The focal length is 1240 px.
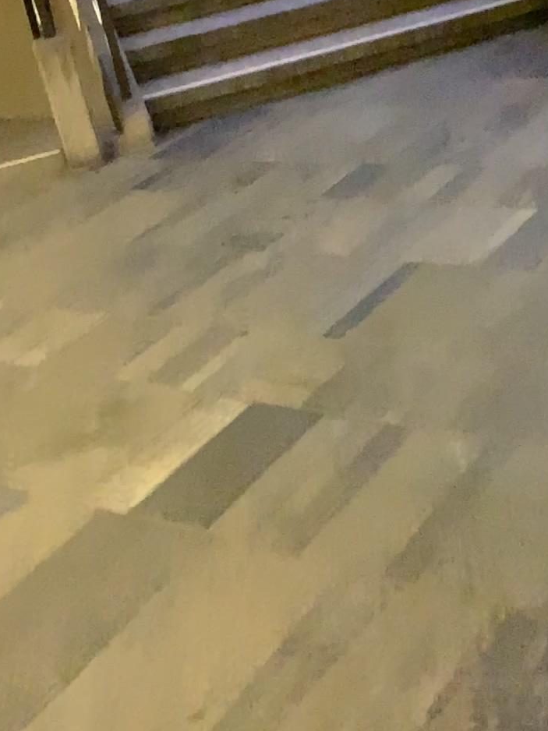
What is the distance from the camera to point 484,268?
3.26 meters

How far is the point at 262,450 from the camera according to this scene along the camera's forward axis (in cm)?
271

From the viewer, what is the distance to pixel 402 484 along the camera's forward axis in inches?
97.5

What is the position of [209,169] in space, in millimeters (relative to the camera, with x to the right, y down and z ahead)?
(-235, -710, 4470)

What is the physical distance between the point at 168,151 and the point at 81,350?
161 cm

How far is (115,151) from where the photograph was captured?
4.87m

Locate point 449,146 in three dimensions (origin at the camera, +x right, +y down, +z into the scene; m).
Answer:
(0.60, -0.75, 4.16)

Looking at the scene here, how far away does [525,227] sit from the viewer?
3.44m

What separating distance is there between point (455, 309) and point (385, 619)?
114 cm

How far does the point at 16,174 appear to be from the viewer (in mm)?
4902

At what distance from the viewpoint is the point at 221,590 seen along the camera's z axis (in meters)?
2.31

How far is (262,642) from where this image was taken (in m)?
2.16

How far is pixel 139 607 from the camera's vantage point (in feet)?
7.60

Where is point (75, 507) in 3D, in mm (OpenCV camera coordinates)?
(-413, 294, 2665)
